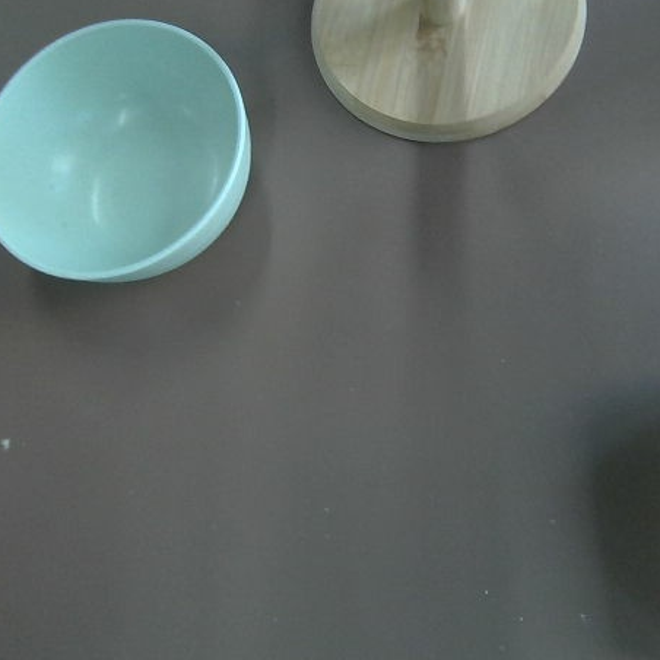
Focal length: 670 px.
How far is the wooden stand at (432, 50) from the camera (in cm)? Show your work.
Real size ~ 14.2 cm
Opposite edges: (314, 50), (578, 50)
Size in pixels = 578 - 314 = 264 px
Depth = focal length * real size / size in pixels = 670 * 14.2 / 264 = 36.0 cm
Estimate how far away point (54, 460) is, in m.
0.35
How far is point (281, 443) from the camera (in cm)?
33.4
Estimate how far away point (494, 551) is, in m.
0.31
